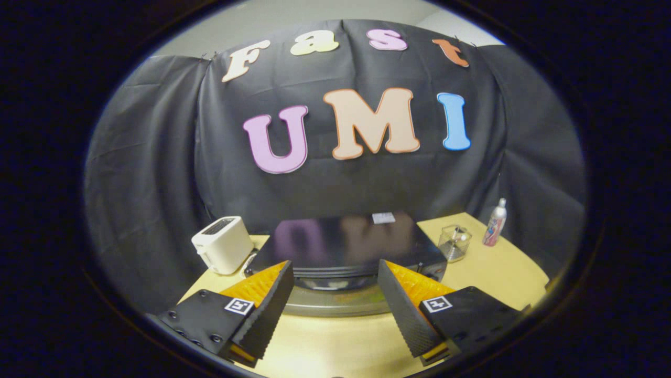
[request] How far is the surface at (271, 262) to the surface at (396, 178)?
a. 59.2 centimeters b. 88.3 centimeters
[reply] a
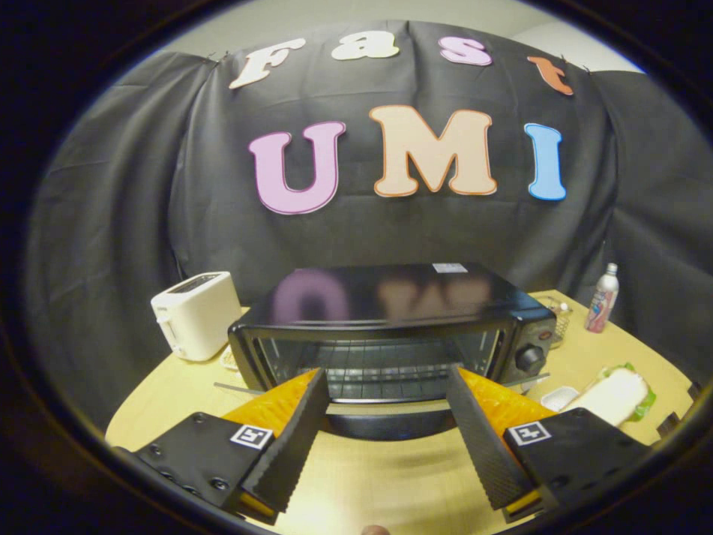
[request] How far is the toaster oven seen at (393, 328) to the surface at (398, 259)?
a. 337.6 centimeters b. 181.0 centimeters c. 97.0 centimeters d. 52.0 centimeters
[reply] d
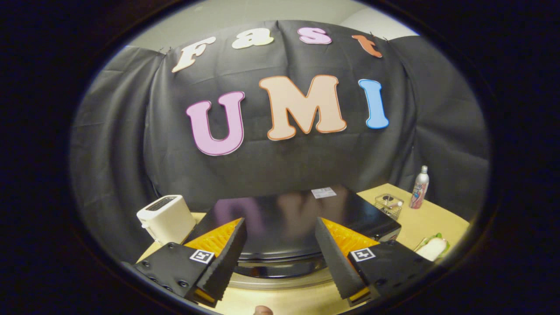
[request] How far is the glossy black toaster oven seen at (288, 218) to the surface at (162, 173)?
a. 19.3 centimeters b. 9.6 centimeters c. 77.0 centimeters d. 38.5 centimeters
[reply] c
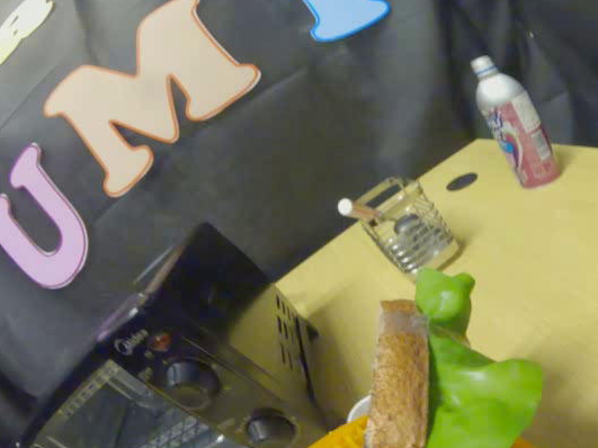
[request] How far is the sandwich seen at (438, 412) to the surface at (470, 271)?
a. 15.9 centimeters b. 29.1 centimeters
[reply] b
